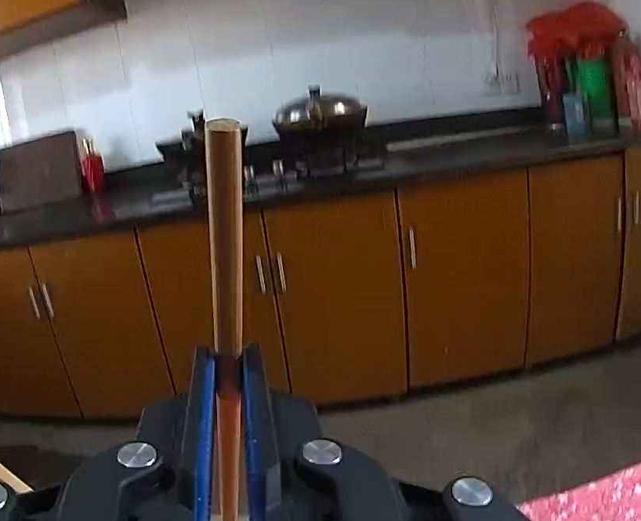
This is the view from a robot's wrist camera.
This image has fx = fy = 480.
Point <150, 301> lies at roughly 1.4 m from the camera.
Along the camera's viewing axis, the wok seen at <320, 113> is 1.4 m out.
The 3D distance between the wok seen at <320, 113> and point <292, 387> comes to 0.9 m.
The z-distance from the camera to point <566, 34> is 1.5 m.
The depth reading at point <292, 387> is 1.5 m.
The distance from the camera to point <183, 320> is 1.4 m.
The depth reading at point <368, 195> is 1.3 m.
